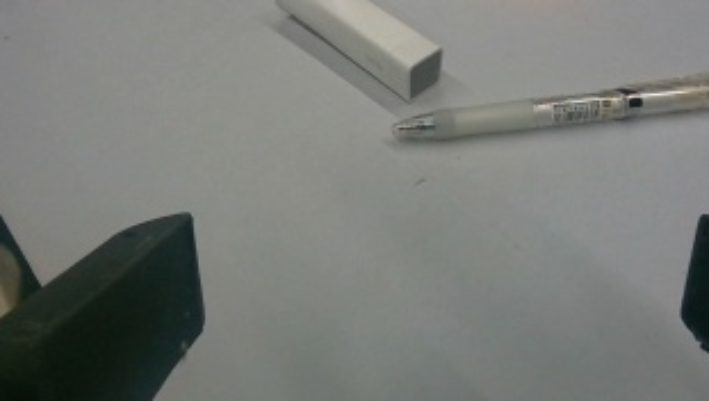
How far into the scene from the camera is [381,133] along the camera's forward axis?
0.198 metres

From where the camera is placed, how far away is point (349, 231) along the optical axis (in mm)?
173

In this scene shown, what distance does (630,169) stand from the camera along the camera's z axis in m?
0.176

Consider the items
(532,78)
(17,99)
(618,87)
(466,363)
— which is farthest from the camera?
(17,99)

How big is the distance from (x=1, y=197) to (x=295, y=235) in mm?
116

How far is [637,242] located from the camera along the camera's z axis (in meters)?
0.159

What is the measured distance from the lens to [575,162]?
0.180 metres

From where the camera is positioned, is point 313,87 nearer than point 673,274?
No

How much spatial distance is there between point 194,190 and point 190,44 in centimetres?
9.0

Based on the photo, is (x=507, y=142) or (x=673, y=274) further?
(x=507, y=142)

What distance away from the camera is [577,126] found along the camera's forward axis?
0.625 feet

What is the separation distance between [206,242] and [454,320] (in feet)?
0.290

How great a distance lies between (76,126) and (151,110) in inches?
1.22

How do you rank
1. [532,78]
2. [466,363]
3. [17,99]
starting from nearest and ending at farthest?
1. [466,363]
2. [532,78]
3. [17,99]

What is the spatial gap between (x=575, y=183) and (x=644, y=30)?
101mm

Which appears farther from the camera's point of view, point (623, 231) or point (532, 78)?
point (532, 78)

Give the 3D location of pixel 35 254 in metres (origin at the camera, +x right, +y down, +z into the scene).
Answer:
(-0.110, 0.019, 0.181)

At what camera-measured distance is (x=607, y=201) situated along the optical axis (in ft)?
0.554

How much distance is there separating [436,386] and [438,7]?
0.182 metres

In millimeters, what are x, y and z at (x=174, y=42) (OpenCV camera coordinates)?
(-86, -76, 245)

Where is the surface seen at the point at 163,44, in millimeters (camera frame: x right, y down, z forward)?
(-91, -75, 244)

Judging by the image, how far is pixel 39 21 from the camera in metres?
0.265

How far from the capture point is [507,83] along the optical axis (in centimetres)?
20.8
